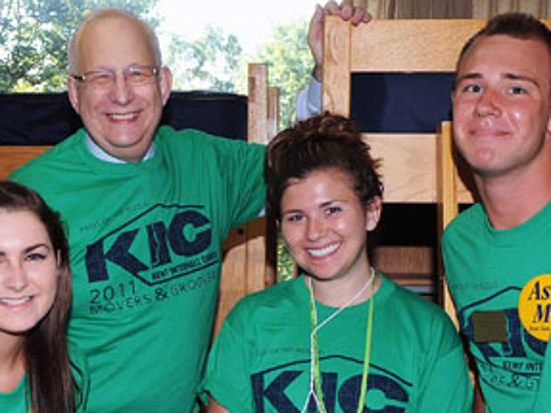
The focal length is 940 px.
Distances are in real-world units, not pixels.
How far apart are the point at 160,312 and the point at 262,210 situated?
19.5 inches

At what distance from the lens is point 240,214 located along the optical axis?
2424 mm

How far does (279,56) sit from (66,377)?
16.8 ft

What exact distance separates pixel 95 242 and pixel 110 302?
0.46ft

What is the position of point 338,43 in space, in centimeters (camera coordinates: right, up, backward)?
(15, 39, -232)

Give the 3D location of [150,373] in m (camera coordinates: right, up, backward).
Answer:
(-0.28, -0.38, -2.10)

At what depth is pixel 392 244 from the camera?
449 cm

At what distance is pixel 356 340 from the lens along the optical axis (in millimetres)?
1975

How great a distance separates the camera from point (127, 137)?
210 cm

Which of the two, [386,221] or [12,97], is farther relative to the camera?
[386,221]

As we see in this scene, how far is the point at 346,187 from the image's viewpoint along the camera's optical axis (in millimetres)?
1998

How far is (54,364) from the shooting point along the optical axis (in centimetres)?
192

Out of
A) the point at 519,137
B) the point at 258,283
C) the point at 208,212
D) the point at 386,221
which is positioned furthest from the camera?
the point at 386,221

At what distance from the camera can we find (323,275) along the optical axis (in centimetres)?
197

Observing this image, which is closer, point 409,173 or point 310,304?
point 310,304

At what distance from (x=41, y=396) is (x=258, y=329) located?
0.47 meters

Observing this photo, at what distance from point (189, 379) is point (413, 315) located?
539 mm

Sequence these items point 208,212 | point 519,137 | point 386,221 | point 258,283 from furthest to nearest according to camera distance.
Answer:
point 386,221 > point 258,283 > point 208,212 > point 519,137

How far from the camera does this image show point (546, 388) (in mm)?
1549

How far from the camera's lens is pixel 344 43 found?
7.60ft

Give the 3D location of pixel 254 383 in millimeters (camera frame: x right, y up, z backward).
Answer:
(-46, -369, -1977)

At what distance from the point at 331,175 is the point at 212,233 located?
0.40m

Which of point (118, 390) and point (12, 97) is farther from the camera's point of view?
point (12, 97)
